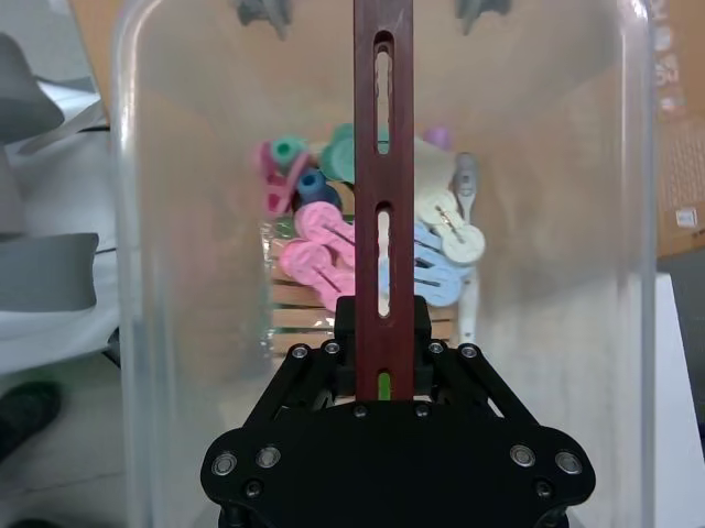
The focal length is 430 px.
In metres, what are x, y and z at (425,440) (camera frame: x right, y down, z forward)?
(0.020, 0.046, 0.113)

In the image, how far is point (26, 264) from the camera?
388 millimetres

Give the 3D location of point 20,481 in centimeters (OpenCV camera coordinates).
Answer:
(-76.0, 49.9, 98.8)

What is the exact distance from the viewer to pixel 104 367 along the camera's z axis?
0.985 m

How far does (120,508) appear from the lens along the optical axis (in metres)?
1.002

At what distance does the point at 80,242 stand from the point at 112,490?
832 millimetres

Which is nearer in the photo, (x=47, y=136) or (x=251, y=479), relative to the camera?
(x=251, y=479)

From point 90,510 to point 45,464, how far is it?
0.150 metres

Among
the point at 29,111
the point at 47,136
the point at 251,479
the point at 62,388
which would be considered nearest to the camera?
the point at 251,479

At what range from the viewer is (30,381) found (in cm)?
98.4

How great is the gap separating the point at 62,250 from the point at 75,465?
832mm

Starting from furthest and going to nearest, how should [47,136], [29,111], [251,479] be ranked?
[47,136], [29,111], [251,479]

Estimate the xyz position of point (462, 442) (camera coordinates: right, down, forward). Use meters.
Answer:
(0.029, 0.046, 0.112)

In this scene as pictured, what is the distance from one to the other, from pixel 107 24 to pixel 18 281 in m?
0.263

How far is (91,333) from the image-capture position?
71.3 cm

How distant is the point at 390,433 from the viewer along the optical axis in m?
0.115

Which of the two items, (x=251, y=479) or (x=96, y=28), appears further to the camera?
(x=96, y=28)

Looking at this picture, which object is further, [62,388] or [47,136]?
[62,388]

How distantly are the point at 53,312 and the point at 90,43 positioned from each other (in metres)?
0.269

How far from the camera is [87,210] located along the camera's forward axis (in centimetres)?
56.6

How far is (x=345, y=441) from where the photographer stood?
11.4 centimetres

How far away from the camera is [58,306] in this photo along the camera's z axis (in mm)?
416

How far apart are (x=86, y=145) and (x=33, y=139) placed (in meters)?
0.076
